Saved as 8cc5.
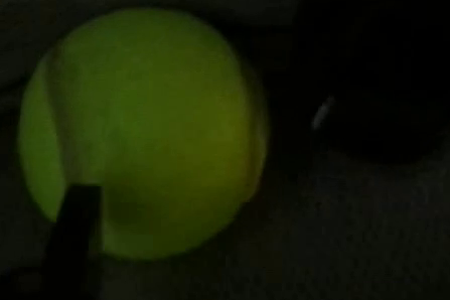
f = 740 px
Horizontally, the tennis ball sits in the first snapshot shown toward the left.
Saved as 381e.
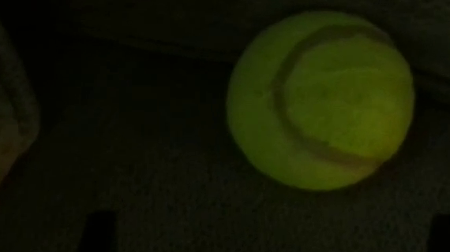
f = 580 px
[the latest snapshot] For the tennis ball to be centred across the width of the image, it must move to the left.
